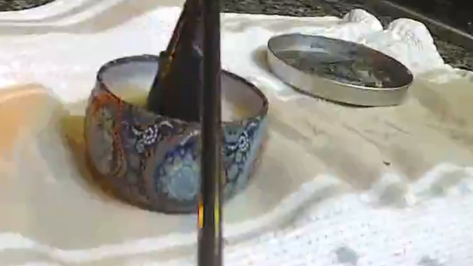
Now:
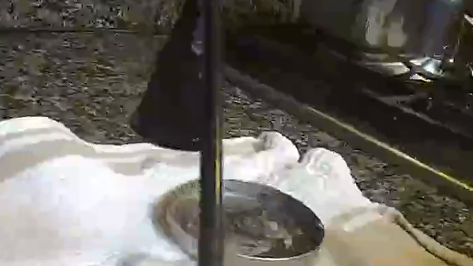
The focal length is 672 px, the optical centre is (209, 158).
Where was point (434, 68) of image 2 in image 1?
out of view
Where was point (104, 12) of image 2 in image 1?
out of view
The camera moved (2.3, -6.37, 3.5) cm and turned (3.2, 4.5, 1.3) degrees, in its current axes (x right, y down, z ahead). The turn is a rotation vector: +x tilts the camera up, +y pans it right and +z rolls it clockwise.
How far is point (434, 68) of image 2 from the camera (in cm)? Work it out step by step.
In image 1: out of view, so can't triangulate
Depth by eye ~ 62.2 cm
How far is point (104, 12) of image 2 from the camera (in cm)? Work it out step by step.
In image 1: out of view, so can't triangulate
Depth by eye ~ 68.5 cm
